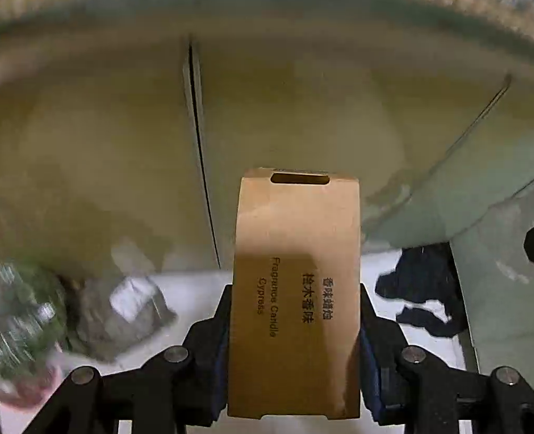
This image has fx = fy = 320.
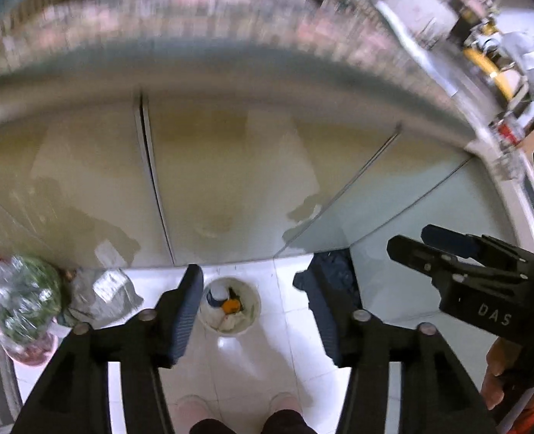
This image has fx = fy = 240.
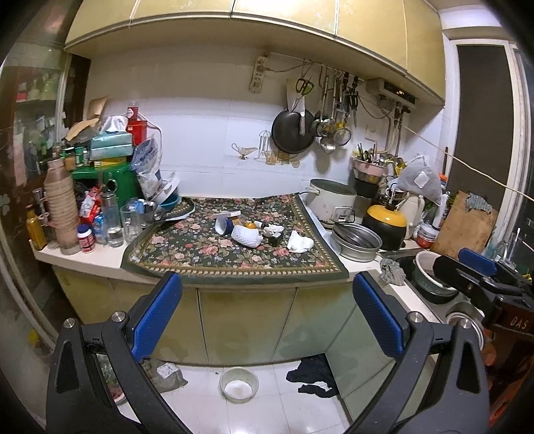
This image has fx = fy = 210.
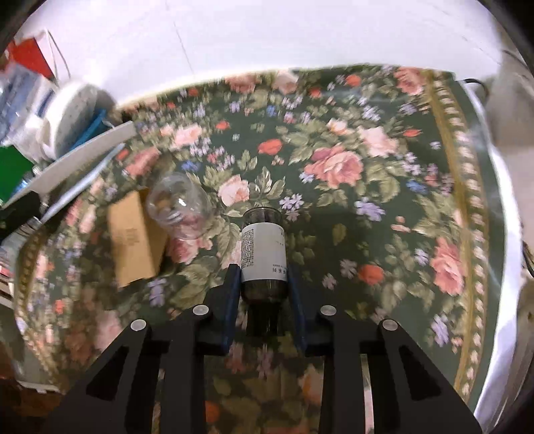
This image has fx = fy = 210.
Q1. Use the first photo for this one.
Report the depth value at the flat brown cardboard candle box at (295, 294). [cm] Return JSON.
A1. {"estimate_cm": 9.1}

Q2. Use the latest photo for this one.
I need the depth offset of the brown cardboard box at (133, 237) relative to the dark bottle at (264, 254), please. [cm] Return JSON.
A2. {"estimate_cm": 3.3}

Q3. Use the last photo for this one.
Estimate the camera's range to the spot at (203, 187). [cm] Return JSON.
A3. {"estimate_cm": 20.3}

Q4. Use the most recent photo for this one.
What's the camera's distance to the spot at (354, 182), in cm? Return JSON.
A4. {"estimate_cm": 18.0}

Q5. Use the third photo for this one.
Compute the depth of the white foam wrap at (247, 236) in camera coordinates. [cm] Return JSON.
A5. {"estimate_cm": 70.5}

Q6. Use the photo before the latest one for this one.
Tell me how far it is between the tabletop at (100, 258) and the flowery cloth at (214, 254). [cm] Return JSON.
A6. {"estimate_cm": 40.0}

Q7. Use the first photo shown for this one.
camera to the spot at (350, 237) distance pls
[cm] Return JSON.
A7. {"estimate_cm": 9.6}

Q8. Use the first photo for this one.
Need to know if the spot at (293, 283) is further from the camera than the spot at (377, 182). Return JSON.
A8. {"estimate": false}

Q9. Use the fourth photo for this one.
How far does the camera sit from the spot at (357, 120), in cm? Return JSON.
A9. {"estimate_cm": 22.1}

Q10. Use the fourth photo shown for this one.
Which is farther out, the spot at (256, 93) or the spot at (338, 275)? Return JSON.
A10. {"estimate": "spot at (256, 93)"}

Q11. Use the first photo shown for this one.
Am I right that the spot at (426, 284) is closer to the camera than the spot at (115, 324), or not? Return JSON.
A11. {"estimate": false}

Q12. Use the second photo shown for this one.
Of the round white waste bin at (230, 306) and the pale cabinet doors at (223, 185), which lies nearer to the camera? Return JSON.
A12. {"estimate": "pale cabinet doors"}

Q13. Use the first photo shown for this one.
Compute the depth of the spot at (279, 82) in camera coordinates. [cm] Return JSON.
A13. {"estimate_cm": 25.7}

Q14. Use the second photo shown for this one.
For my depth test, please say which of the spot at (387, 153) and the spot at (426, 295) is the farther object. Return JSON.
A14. {"estimate": "spot at (426, 295)"}

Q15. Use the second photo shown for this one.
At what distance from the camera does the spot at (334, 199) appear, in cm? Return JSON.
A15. {"estimate_cm": 46.3}

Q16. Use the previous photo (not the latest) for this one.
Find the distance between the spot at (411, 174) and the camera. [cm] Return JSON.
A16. {"estimate_cm": 82.2}

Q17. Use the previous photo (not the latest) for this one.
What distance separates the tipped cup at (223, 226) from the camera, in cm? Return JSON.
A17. {"estimate_cm": 76.7}

